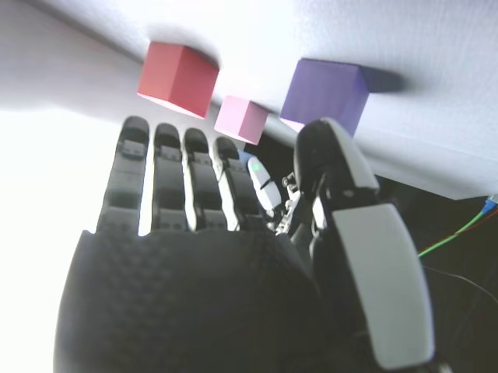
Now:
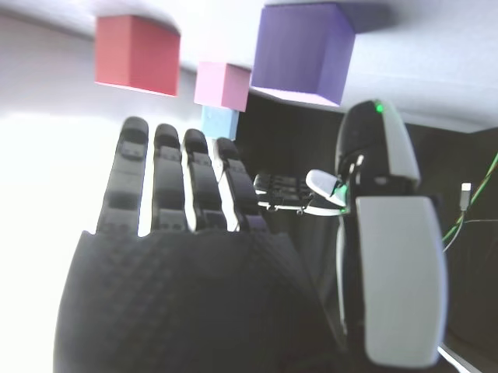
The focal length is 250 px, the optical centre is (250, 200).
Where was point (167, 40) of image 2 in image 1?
[208, 71]
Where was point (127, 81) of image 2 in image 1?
[167, 97]
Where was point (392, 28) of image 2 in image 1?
[399, 93]
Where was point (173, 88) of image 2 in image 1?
[204, 110]
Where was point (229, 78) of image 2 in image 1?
[250, 113]
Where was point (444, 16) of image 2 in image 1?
[441, 90]
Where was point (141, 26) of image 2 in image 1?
[189, 56]
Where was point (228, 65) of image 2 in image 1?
[250, 102]
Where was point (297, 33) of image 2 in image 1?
[325, 83]
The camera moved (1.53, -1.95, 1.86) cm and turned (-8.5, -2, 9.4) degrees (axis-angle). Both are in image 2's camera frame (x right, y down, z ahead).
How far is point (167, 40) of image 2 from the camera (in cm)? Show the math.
Match in image 1: (208, 71)
Lens distortion: too large to triangulate
Depth ~ 23.1 cm
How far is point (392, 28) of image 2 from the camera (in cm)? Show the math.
Match in image 1: (399, 93)
Lens distortion: too large to triangulate
Depth ~ 14.8 cm
